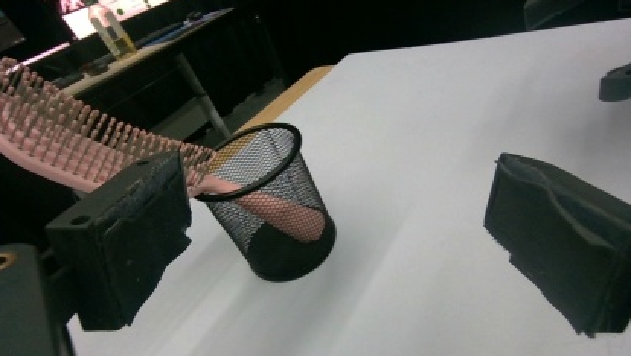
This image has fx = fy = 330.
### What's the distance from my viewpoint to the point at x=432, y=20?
116.6 cm

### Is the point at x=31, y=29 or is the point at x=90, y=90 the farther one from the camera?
the point at x=31, y=29

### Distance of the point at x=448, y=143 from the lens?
33.0 cm

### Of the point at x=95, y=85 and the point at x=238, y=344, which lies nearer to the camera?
the point at x=238, y=344

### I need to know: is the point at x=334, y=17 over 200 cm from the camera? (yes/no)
no

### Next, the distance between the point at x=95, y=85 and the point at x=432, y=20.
111.1 cm

